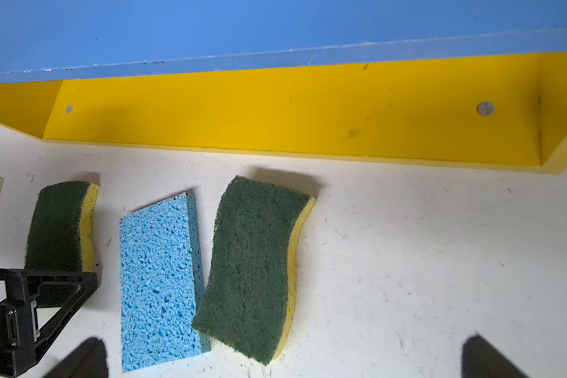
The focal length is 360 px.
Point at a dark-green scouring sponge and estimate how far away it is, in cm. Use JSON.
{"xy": [245, 311], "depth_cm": 25.0}
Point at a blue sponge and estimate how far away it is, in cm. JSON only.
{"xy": [160, 258], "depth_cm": 30.2}
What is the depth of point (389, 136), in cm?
26.0
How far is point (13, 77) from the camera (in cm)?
24.4
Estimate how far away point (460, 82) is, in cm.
25.1
